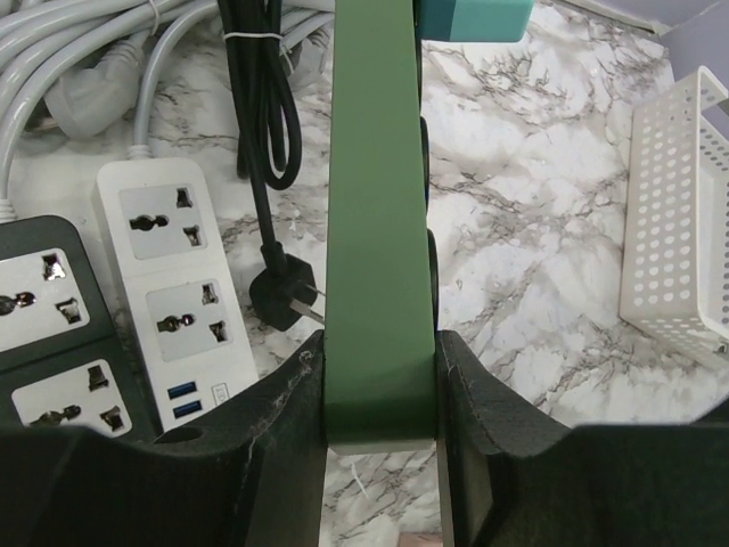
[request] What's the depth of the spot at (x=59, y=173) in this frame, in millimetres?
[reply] 257 millimetres
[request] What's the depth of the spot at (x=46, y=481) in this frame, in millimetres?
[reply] 35 millimetres
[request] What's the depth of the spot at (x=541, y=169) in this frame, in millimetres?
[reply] 454 millimetres
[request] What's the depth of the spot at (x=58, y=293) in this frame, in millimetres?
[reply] 214 millimetres
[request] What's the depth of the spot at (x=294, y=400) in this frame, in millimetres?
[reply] 94 millimetres
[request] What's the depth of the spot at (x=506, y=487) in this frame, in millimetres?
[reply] 53 millimetres
